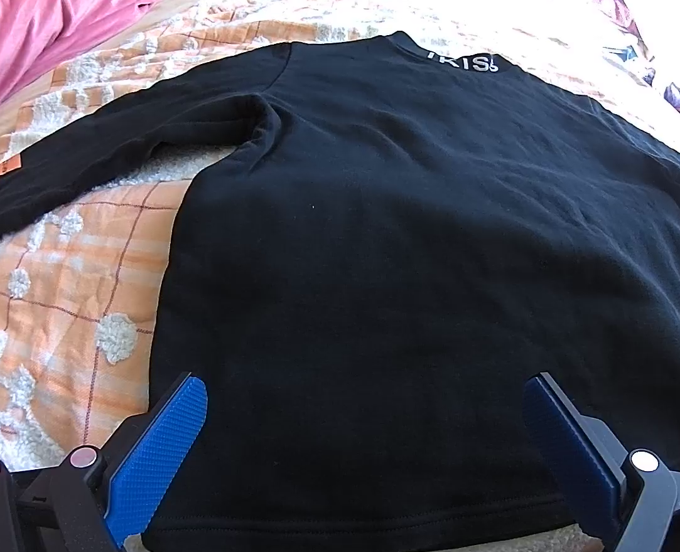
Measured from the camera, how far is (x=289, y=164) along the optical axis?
21.8cm

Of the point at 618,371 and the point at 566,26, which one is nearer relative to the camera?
the point at 618,371

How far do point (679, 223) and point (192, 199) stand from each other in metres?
0.372

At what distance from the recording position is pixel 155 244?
19.2 cm

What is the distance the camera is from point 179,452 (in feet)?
0.302

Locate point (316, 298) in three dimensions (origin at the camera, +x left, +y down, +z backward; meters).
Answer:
(0.011, 0.010, -0.171)

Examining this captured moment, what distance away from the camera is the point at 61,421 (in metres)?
0.142

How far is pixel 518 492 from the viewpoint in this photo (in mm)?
141

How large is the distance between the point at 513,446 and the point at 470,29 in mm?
644

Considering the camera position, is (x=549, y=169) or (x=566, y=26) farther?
(x=566, y=26)

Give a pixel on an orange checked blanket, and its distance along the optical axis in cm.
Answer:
[48, 312], 16.4 cm

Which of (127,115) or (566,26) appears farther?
(566,26)

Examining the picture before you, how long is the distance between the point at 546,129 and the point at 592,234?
16.9cm

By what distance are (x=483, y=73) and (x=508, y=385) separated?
35.4 centimetres

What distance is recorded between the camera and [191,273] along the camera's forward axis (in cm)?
16.9

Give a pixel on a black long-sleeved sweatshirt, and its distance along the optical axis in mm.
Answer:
(425, 262), 182 mm

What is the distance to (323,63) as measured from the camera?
0.326 m

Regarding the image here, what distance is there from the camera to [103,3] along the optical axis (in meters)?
0.455

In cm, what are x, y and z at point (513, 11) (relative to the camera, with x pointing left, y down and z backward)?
(-43.0, -67.4, -73.8)
